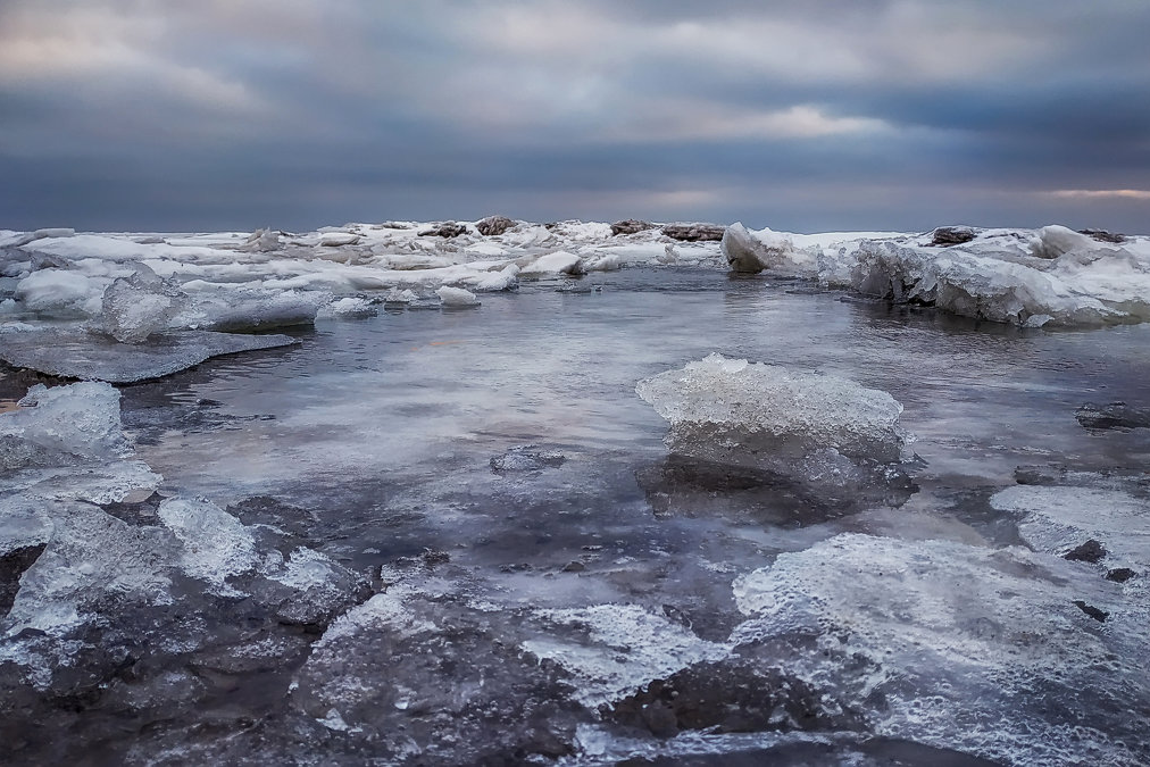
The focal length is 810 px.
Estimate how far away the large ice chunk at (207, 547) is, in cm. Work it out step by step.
Endpoints: (161, 503), (253, 567)
Real span: about 23.1 cm
Span in pixels = sqrt((253 - 161)^2 + (567 - 503)^2) = 112 px
Depth = focal length * real span / span in pixels = 810 * 23.1 / 112 = 167.1 cm
